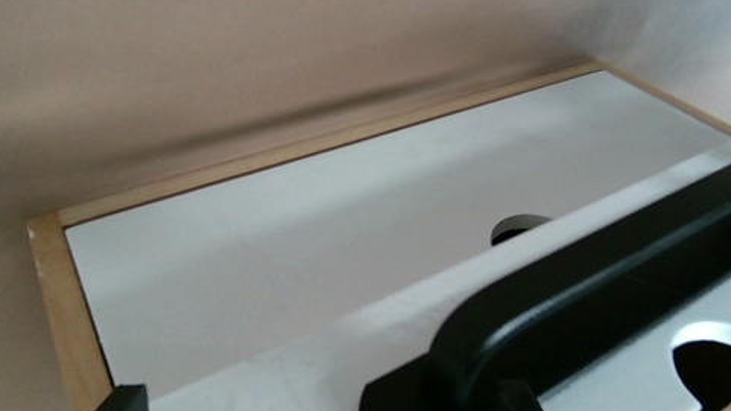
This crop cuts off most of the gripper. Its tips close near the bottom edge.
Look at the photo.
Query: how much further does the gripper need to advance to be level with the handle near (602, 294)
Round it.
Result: 0.03 m
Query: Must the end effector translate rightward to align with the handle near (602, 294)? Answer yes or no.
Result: yes
